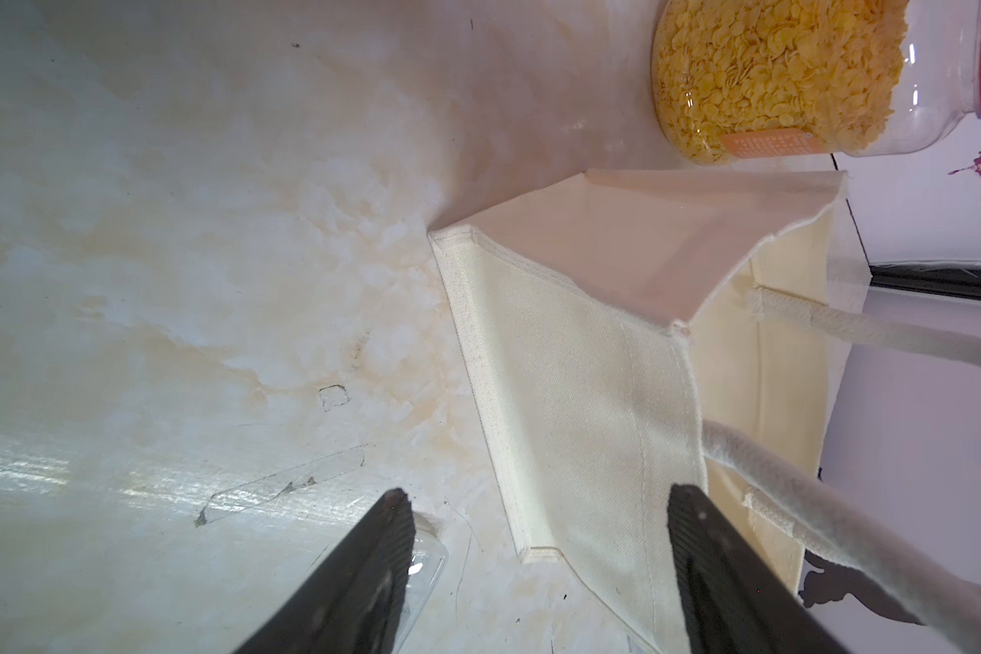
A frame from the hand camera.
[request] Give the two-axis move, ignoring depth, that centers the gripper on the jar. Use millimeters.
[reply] Right by 149 millimetres; up by 96 millimetres.
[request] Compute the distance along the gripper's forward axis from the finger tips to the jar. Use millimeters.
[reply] Approximately 210 millimetres.
